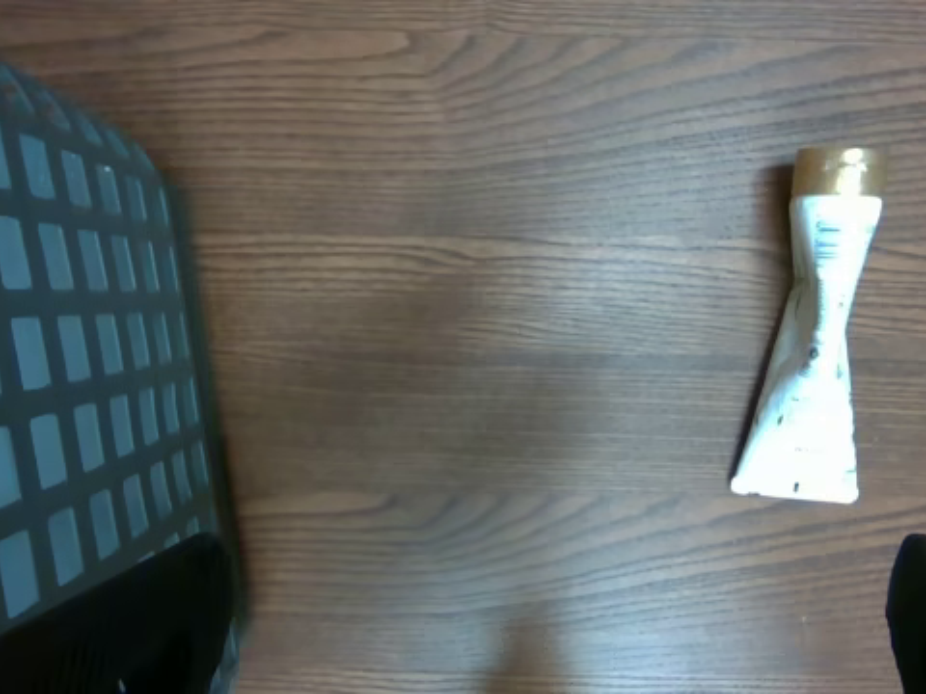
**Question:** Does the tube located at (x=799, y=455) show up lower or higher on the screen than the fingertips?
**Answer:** Higher.

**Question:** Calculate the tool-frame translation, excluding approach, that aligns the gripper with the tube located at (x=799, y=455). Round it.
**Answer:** 15 cm right and 15 cm down.

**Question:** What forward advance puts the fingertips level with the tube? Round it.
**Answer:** 24 cm.

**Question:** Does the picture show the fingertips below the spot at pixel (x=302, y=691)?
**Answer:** No.

